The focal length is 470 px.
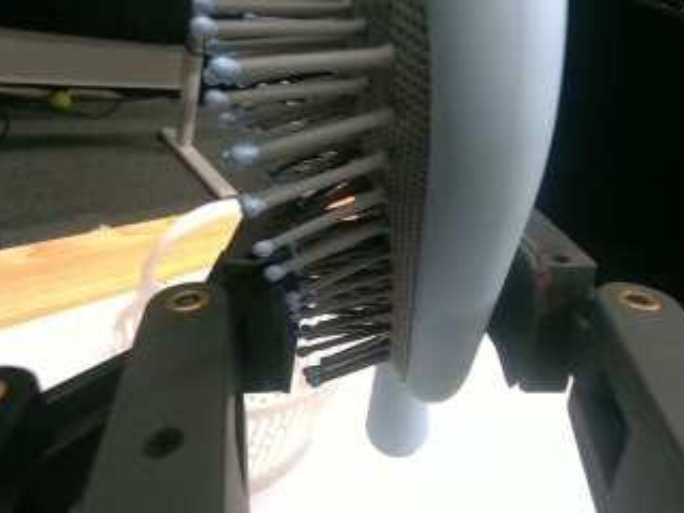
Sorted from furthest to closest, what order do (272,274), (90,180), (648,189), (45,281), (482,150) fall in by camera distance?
(90,180) > (648,189) > (45,281) > (272,274) > (482,150)

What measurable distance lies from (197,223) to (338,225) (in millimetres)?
172

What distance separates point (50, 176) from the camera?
1464 mm

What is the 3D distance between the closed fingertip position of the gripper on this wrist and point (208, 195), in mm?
1627

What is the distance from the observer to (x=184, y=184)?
1.654 meters

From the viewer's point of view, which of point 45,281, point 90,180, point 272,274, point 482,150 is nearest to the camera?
point 482,150

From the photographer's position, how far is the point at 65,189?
1.440 m

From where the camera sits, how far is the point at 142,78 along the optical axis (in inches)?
63.03

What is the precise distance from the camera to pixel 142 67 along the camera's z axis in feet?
5.166

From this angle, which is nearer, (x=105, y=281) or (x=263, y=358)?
(x=263, y=358)

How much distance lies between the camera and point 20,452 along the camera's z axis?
0.191 feet

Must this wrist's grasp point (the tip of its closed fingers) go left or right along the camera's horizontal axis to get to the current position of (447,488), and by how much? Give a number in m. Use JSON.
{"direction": "right", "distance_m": 0.065}

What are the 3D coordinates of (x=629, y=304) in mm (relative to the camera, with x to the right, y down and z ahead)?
(47, 8, 73)

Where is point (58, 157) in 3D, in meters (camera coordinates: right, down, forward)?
(-0.922, -0.324, 1.550)

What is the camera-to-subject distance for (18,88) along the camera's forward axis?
5.626ft

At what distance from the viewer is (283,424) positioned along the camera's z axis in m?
0.252

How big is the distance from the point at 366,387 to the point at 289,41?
32.7 centimetres

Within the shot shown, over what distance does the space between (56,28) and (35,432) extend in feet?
5.435

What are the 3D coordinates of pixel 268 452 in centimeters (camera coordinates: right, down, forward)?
(-4.2, 11.3, 26.9)

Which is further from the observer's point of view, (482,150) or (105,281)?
(105,281)

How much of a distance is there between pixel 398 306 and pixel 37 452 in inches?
2.35

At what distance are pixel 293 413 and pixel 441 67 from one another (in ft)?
0.720

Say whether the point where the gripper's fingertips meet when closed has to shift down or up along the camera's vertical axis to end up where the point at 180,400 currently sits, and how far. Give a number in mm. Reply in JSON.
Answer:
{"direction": "down", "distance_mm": 22}

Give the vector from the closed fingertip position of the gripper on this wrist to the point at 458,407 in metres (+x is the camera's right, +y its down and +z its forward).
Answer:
(0.088, 0.131, 0.276)

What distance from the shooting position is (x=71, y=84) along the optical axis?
1.476m

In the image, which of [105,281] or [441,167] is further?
[105,281]

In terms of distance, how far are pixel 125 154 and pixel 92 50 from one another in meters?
0.356
